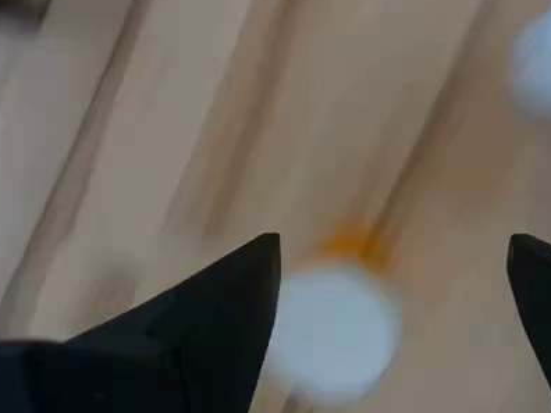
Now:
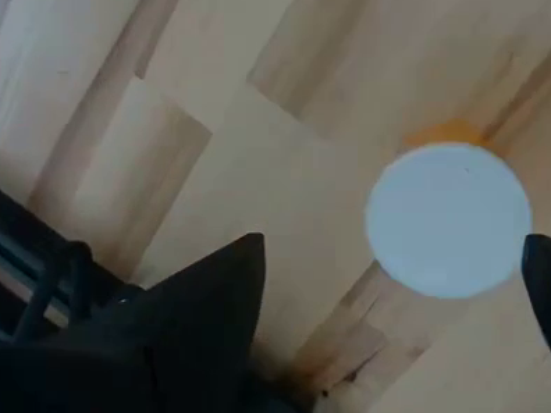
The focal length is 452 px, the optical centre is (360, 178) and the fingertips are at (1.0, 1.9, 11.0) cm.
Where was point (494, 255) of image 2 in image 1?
[364, 359]
